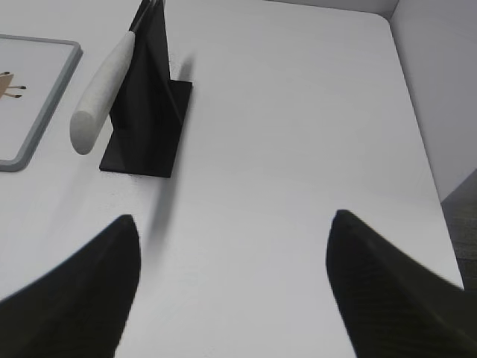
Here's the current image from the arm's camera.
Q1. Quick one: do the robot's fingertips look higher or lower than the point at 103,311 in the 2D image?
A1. Higher

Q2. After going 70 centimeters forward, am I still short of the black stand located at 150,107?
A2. No

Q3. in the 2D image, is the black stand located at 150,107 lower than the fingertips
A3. No

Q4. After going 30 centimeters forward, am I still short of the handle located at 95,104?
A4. No

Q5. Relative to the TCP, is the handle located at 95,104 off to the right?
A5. No

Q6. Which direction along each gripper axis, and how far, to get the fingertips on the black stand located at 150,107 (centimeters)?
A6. Left: 8.9 centimeters, then down: 3.5 centimeters, then forward: 29.3 centimeters

